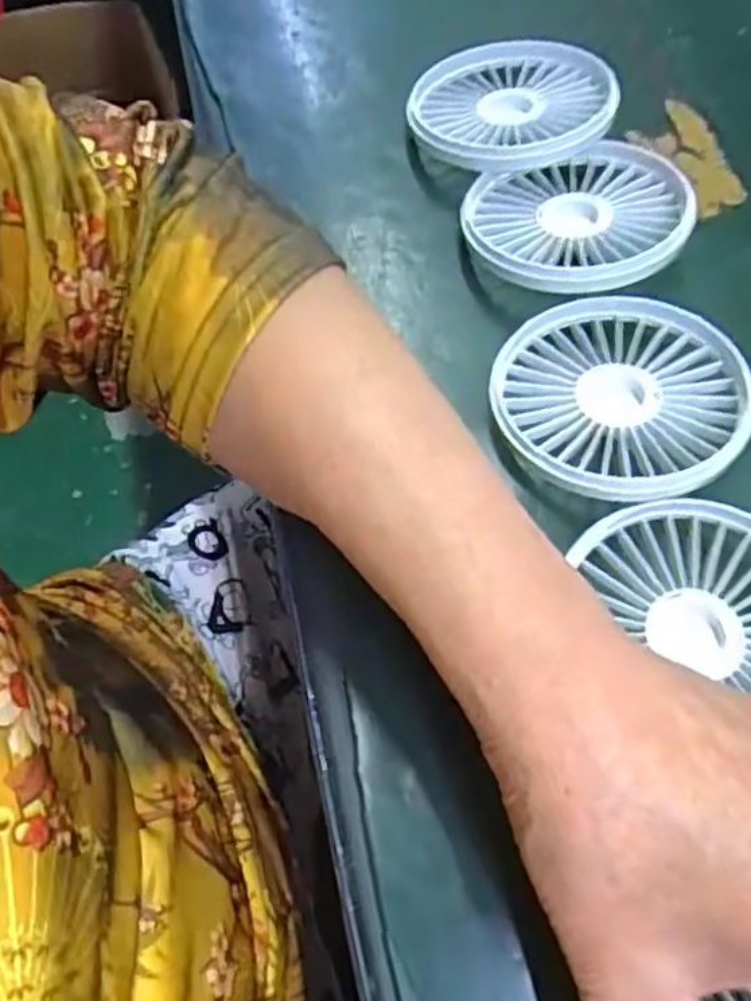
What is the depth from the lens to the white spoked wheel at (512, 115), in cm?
35.3
